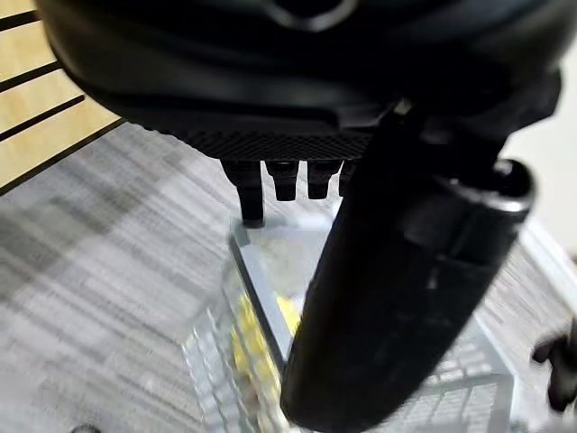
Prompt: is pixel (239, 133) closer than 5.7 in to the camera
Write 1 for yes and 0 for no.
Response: 1

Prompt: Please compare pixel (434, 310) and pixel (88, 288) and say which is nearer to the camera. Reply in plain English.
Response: Pixel (434, 310) is the nearer one.

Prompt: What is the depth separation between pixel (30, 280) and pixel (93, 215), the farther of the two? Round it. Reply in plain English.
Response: Depth difference is 4 in.

